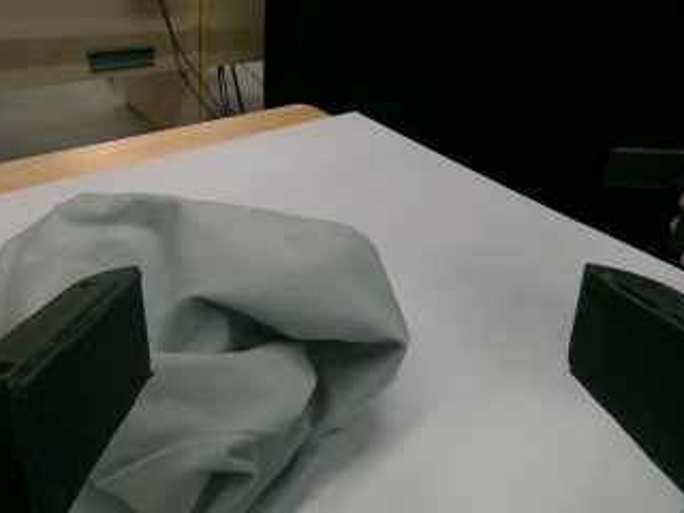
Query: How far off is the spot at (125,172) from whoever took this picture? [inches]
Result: It's roughly 17.2 inches from the lens.
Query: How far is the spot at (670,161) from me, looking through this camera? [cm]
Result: It's about 29.8 centimeters away.
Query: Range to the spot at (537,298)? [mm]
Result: Approximately 399 millimeters.
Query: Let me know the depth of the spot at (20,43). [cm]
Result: 115.9 centimeters from the camera.
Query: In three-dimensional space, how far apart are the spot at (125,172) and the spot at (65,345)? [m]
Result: ~0.423 meters
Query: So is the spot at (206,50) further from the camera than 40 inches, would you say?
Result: yep
